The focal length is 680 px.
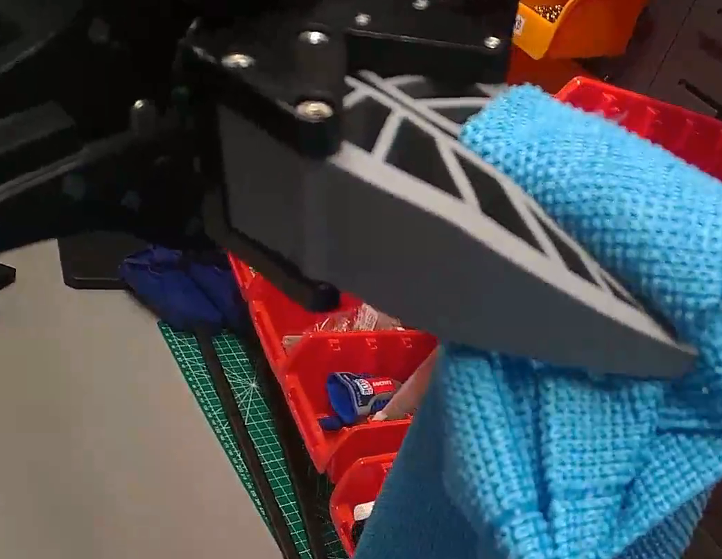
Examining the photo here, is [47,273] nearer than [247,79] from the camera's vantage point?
No

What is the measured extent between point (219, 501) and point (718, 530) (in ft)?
1.32

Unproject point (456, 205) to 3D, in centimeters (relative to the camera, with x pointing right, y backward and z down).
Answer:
(1.4, -11.0, -1.2)

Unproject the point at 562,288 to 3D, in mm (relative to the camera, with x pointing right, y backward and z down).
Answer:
(30, -103, 0)

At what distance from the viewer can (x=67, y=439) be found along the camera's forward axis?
0.60 metres

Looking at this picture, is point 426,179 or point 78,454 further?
point 78,454

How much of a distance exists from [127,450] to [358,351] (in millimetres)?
218

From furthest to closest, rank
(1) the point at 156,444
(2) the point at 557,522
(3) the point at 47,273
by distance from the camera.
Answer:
(3) the point at 47,273 → (1) the point at 156,444 → (2) the point at 557,522

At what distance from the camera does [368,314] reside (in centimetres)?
62.6

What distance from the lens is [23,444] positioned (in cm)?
58.2

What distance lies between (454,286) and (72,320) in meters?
0.68

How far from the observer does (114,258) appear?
2.666 feet

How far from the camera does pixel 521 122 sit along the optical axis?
122 millimetres

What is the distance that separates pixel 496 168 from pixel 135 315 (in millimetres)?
691

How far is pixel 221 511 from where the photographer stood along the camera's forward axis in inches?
22.46

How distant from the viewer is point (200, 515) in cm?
56.2

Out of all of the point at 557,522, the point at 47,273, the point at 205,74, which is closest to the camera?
the point at 557,522

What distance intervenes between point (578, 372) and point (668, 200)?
3.2 cm

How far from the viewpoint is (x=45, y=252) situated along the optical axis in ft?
2.65

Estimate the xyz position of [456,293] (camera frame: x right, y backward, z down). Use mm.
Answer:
(15, -114, 2)

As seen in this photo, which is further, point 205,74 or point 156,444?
point 156,444

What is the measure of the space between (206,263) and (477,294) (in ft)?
2.30

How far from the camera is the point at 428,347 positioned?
57.9 cm
